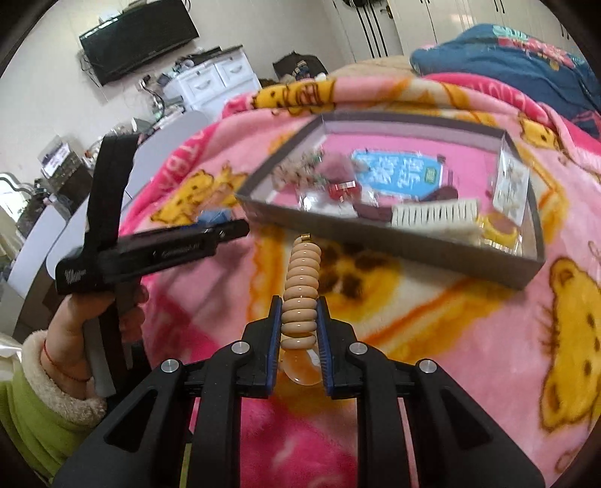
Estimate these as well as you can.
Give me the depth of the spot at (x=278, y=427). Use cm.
12.0
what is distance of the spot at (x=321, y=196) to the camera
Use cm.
23.6
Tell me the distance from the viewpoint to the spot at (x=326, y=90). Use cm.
39.3
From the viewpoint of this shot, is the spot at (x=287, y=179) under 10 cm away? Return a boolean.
False
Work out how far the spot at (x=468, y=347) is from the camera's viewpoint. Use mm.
112
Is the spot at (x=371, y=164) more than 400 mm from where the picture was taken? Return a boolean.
False
